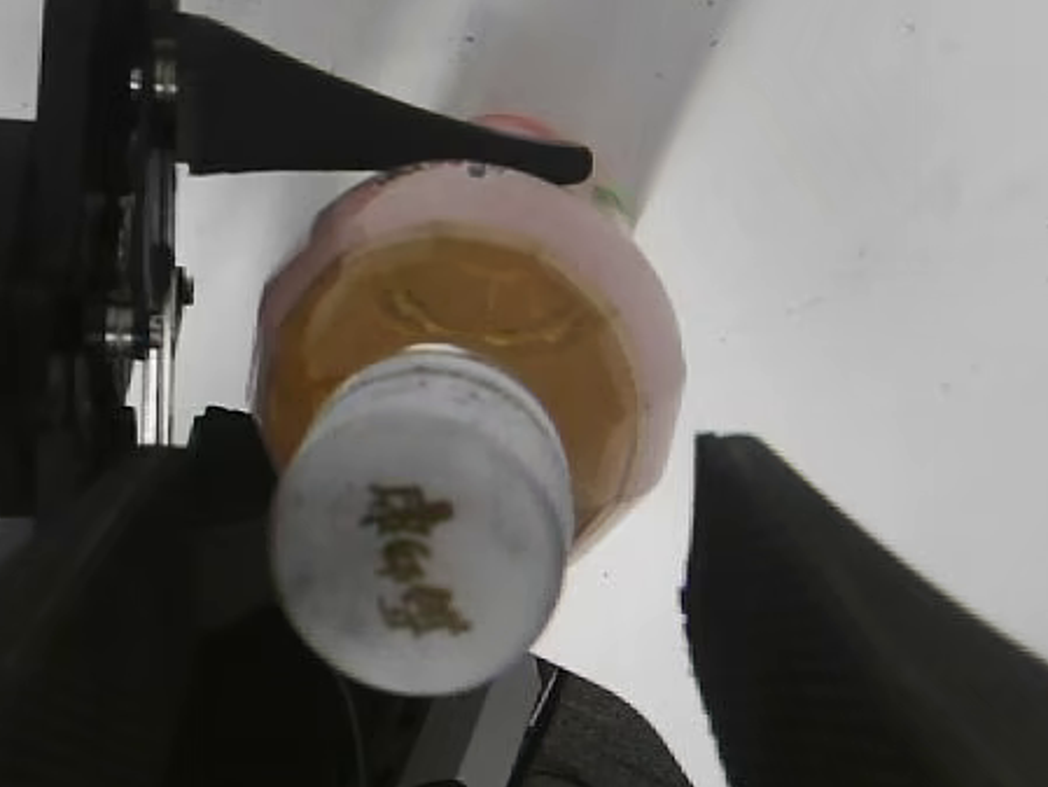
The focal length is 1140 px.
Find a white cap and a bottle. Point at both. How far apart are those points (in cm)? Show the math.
White cap: at (425, 491), depth ≈ 10.8 cm
Bottle: at (465, 386), depth ≈ 11.5 cm
Offset across the image ≈ 1.0 cm
Depth offset = 11.5 − 10.8 = 0.7 cm
Total distance = √(offset across the image² + depth offset²) = √(1.0² + 0.7²) = 1.2 cm
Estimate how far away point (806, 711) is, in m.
0.089
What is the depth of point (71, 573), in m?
0.090
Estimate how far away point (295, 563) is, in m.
0.111
